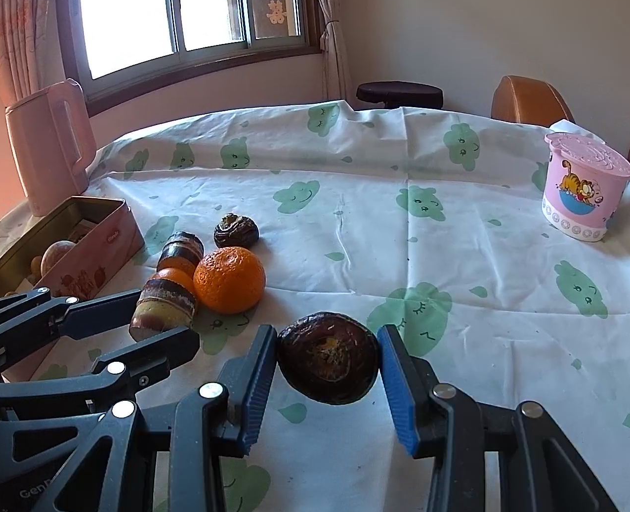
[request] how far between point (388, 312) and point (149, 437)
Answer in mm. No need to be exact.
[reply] 146 mm
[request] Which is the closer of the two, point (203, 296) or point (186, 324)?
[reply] point (186, 324)
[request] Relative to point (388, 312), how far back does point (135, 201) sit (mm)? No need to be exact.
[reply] 158 mm
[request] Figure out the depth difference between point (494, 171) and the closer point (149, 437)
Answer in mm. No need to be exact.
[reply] 235 mm
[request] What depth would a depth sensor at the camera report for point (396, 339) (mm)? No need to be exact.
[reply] 106 mm
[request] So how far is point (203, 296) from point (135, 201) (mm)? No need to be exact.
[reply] 244 mm
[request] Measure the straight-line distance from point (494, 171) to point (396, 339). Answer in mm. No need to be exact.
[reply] 290 mm
